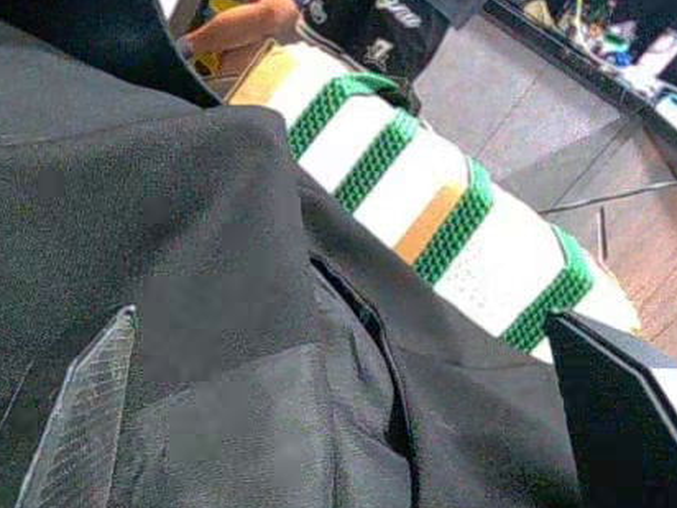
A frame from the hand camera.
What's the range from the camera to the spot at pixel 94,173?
Around 11.5 cm
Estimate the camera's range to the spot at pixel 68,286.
Around 11.2 cm
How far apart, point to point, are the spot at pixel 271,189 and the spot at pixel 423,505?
Around 7.4 cm
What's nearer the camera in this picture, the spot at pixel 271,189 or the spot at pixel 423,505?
The spot at pixel 423,505
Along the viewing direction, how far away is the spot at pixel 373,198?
Around 35.6 cm
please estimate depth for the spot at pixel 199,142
Around 12.9 cm
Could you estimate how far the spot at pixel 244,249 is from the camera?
Around 13.9 cm
